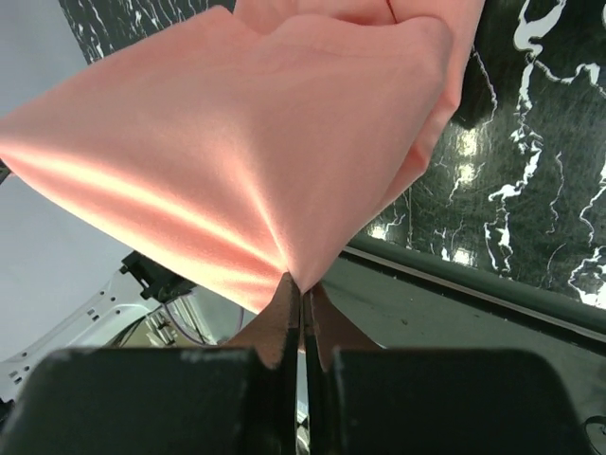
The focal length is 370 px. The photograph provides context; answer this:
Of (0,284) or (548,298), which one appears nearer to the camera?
(548,298)

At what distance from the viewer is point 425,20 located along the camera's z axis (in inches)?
8.17

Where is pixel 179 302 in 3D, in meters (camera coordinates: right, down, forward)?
(-0.355, 0.198, 1.030)

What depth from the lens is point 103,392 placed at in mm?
32

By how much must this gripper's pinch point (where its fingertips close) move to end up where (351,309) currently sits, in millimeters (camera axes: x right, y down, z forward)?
(58, 78, 313)

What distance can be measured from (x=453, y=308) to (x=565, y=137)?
0.607 ft

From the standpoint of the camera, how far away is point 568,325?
28.4 centimetres

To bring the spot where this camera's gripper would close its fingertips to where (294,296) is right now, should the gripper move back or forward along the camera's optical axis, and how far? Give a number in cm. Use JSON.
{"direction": "back", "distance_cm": 3.5}

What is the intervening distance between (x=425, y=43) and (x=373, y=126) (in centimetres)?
7.0

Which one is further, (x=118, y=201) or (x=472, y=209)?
(x=472, y=209)

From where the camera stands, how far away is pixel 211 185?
153mm

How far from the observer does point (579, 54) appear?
0.639ft

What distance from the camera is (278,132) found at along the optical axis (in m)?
0.161

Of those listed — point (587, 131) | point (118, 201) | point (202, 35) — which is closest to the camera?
point (118, 201)

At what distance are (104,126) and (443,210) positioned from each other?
247mm

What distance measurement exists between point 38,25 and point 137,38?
0.255 m

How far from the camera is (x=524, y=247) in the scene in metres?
0.273

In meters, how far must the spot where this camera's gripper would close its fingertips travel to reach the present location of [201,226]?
0.048

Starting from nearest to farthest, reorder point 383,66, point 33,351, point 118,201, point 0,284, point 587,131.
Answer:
point 118,201 < point 383,66 < point 587,131 < point 33,351 < point 0,284

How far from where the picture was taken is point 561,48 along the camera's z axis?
19.8 cm

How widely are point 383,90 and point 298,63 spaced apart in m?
0.049

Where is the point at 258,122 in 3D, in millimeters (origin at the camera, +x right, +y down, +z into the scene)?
(-21, -48, 162)

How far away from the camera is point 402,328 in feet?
1.358

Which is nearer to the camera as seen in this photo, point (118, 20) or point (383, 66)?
point (383, 66)

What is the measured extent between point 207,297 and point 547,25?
775mm

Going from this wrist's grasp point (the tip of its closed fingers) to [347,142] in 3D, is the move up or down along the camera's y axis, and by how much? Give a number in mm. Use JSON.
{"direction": "up", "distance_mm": 58}

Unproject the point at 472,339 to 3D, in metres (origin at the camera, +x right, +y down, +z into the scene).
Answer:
(0.159, 0.103, 0.351)
